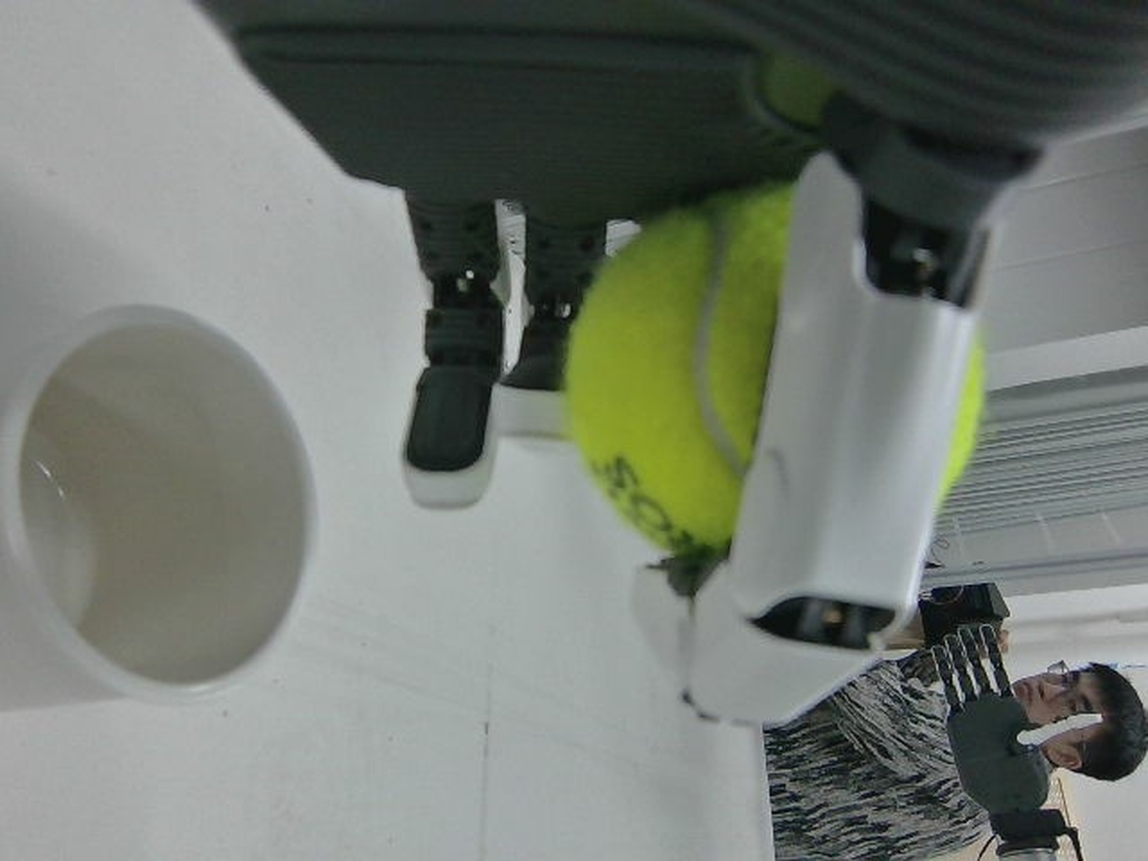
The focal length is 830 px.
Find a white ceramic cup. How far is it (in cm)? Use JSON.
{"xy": [153, 510], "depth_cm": 26.2}
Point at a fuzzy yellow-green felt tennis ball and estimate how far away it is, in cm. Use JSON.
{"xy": [718, 375], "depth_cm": 10.2}
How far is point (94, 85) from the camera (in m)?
0.307
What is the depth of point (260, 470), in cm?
24.4
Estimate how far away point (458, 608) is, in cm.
50.9
